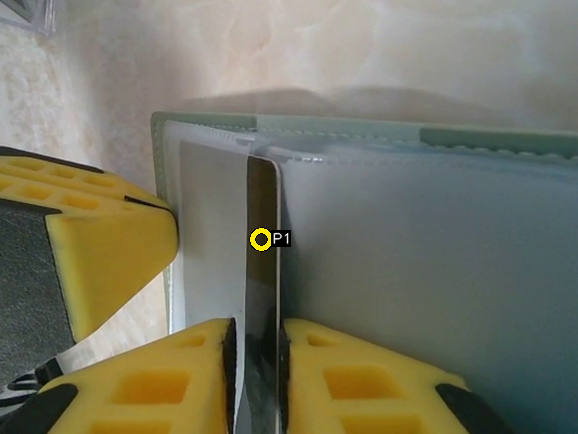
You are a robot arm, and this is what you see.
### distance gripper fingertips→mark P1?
2.2 centimetres

